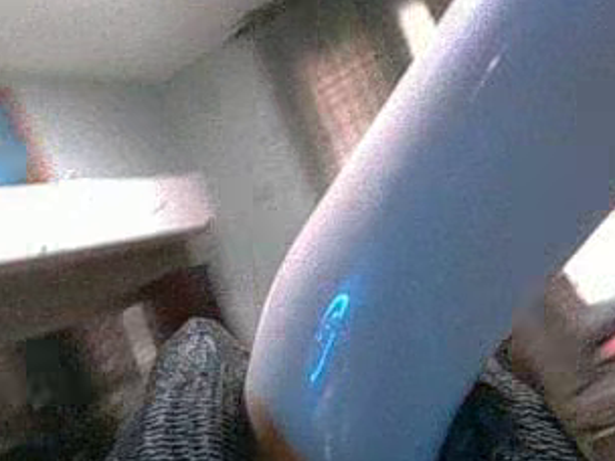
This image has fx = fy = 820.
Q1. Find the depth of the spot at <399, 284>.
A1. 7.0 cm

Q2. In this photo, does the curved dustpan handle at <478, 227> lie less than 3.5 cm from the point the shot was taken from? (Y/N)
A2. N

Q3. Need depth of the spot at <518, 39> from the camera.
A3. 7.2 cm

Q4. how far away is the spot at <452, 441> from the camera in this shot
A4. 7.0 cm

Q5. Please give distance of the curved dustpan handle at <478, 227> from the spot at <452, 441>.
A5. 1.8 cm

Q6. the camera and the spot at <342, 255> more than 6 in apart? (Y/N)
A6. N

